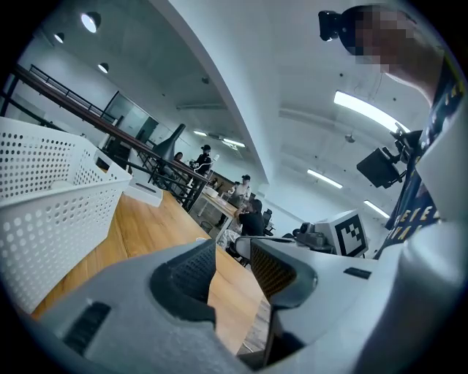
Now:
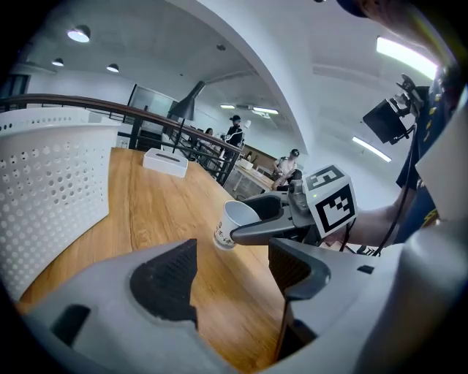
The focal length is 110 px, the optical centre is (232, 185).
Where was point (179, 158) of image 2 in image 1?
[155, 189]
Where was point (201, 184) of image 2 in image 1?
[173, 213]
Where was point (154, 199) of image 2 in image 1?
[139, 227]
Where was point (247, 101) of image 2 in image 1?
[219, 131]
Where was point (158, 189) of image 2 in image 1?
[140, 218]
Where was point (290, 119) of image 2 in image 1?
[253, 152]
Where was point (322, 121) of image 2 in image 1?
[282, 155]
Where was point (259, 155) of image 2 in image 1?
[224, 182]
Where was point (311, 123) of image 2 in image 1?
[272, 157]
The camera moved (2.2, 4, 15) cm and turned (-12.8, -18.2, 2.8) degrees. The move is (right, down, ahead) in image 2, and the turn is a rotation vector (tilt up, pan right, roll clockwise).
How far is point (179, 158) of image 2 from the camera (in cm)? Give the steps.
In image 1: (155, 189)
Lens distortion: too large to triangulate
Estimated depth ~ 55.5 cm
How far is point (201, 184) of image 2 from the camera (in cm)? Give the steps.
In image 1: (173, 213)
Lens distortion: too large to triangulate
Estimated depth ~ 57.1 cm
